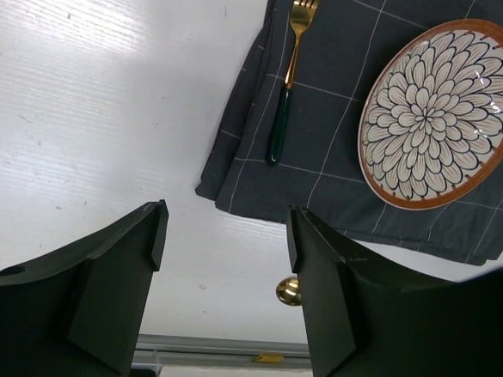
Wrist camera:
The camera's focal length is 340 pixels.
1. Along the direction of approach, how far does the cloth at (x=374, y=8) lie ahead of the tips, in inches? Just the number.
9.9
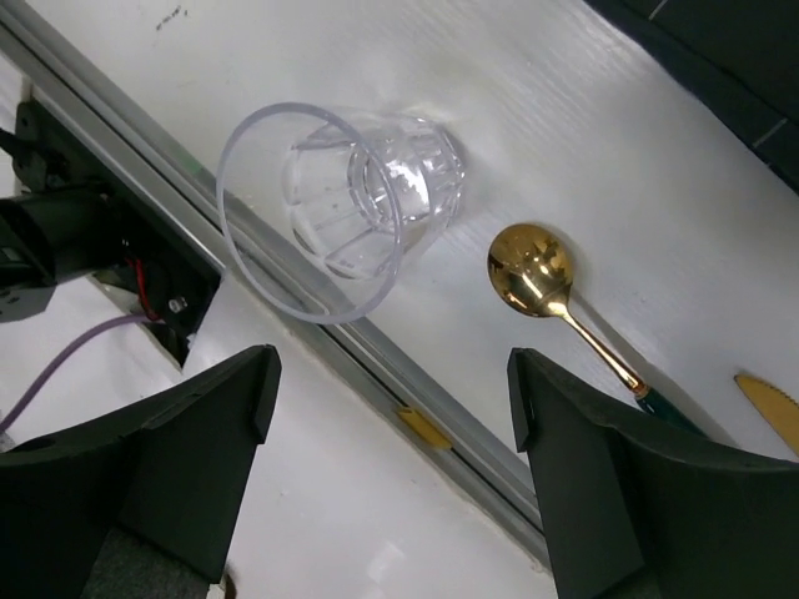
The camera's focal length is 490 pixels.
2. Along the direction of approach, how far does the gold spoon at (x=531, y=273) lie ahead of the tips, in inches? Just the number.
3.2
